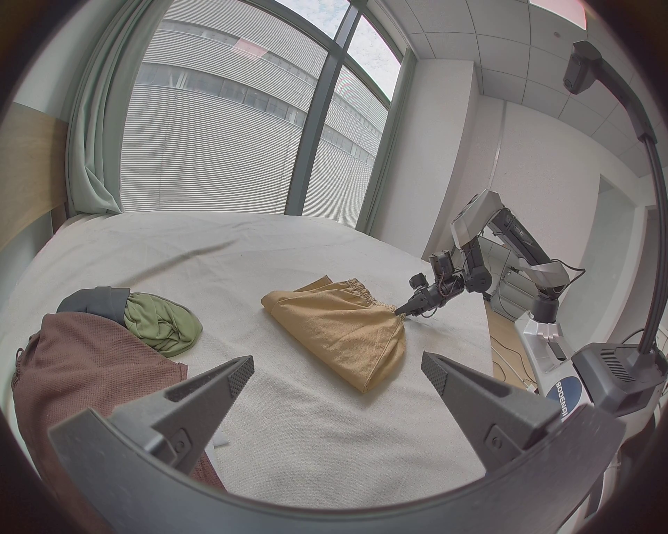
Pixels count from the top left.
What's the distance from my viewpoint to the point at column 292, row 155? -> I'd say 134.2 cm.
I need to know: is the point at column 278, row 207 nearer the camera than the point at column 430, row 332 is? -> No.
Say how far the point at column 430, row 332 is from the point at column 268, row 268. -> Just about 47.7 cm.
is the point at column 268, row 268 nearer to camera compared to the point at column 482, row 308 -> Yes.
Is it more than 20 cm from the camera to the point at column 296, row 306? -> Yes.
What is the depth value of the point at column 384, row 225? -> Close to 218.6 cm.
